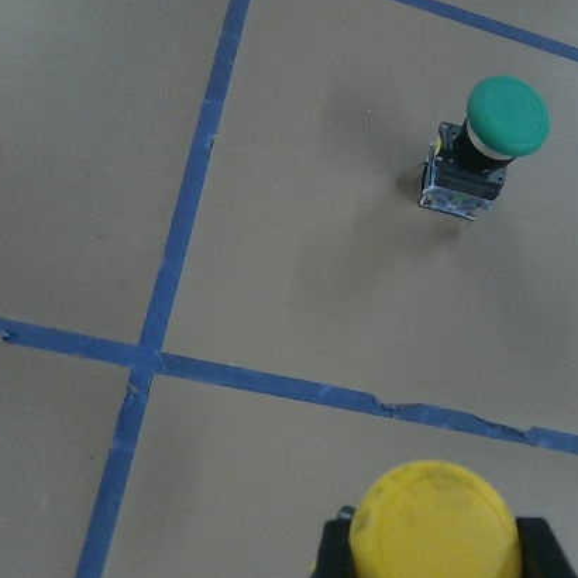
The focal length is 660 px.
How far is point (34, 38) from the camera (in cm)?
31.9
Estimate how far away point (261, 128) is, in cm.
33.6
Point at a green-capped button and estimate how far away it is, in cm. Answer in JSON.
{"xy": [506, 113], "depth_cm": 28.3}
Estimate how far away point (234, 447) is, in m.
0.292
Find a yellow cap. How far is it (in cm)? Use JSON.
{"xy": [432, 535], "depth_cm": 14.0}
